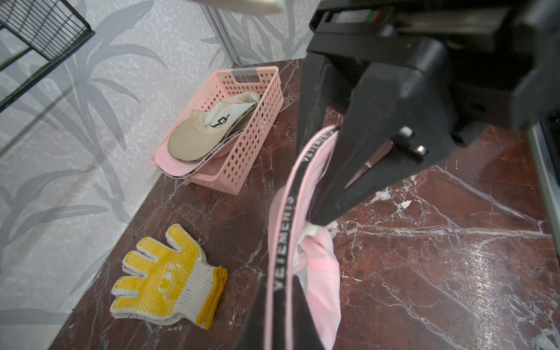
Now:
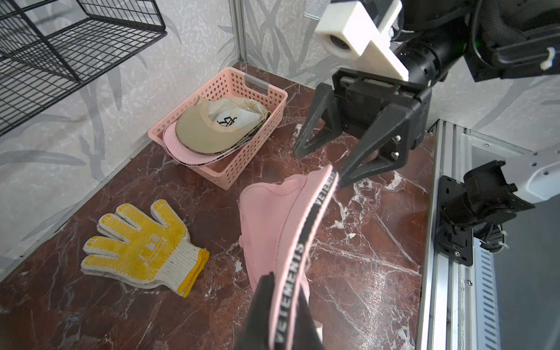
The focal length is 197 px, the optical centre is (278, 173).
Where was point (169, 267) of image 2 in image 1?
[186, 296]
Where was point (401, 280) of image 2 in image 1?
[511, 251]
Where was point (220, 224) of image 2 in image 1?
[236, 234]
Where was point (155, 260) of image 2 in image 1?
[173, 291]
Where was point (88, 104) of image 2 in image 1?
[93, 151]
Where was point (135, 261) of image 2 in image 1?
[155, 296]
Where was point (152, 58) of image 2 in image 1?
[142, 92]
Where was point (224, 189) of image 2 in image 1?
[234, 194]
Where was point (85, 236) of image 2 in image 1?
[115, 279]
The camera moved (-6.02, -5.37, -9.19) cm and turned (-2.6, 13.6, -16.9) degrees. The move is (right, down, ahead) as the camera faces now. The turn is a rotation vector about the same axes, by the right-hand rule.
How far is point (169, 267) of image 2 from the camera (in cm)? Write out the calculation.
Match in image 1: (186, 296)
Lens distortion: small, but non-square pixels can throw off triangulation
Estimated depth ≈ 36.6 cm
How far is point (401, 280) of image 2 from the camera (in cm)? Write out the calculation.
Match in image 1: (511, 251)
Lens distortion: small, but non-square pixels can throw off triangulation
Estimated depth ≈ 39.0 cm
